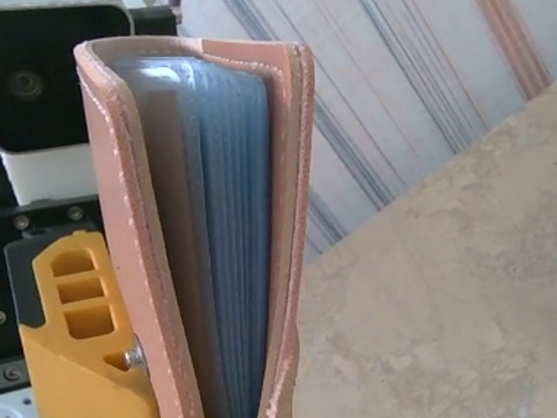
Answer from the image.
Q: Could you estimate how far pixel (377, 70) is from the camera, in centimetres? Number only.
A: 67.8
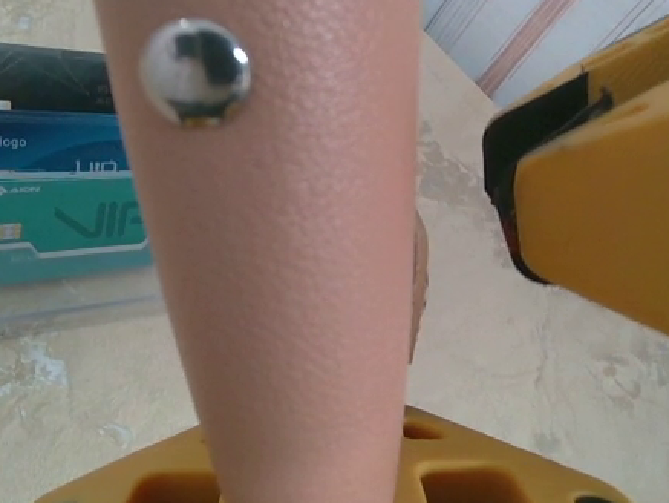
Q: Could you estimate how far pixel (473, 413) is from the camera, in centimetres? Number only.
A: 38.5
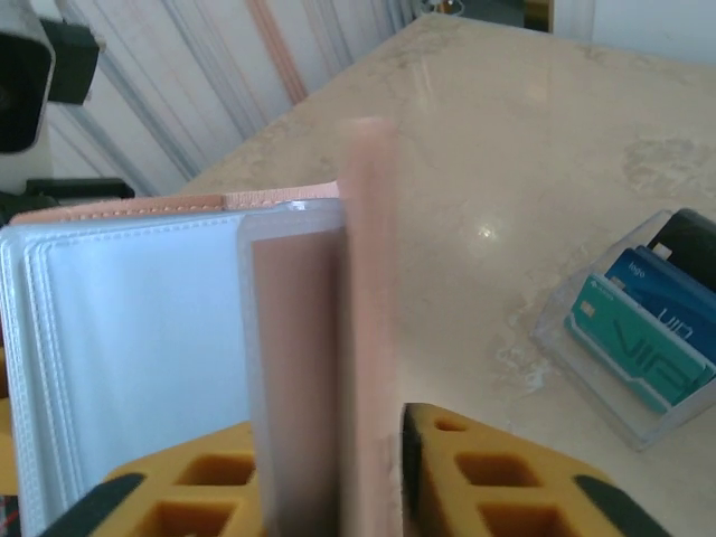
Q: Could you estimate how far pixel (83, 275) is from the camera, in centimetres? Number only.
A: 9.9
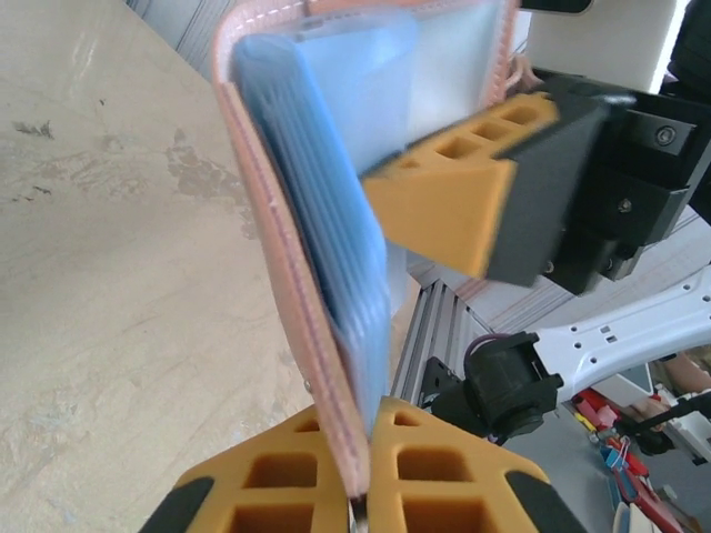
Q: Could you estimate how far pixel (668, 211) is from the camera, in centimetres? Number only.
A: 13.1
